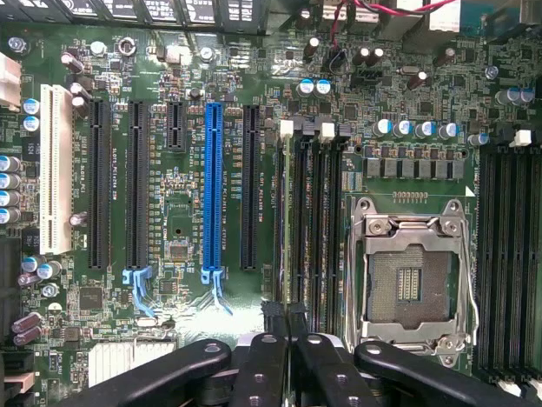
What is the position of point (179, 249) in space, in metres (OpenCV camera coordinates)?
(-0.051, 0.026, 0.192)

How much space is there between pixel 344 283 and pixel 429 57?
14.3cm

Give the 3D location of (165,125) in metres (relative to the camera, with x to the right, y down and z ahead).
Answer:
(-0.059, -0.043, 0.190)

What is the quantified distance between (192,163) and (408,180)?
12.7 centimetres

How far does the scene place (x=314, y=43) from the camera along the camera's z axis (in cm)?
18.4

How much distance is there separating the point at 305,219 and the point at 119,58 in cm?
13.6

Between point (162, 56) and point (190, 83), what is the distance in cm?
2.1

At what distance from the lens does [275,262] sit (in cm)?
19.6

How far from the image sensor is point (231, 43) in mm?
193

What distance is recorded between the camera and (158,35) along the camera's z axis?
0.189 meters

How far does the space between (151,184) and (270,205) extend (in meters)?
0.067

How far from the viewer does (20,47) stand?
18.2cm

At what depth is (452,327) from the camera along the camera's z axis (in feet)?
0.666

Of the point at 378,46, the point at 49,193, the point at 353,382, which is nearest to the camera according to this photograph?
the point at 353,382

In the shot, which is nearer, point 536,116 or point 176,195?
point 176,195

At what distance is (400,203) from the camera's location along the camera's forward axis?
20.3cm

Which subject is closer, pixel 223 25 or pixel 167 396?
pixel 167 396

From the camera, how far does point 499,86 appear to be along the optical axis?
0.208 meters

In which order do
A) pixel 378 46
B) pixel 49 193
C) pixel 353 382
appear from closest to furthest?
pixel 353 382
pixel 49 193
pixel 378 46

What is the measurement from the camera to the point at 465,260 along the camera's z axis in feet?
0.671

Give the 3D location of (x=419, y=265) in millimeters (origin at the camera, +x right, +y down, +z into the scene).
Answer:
(88, 37, 202)
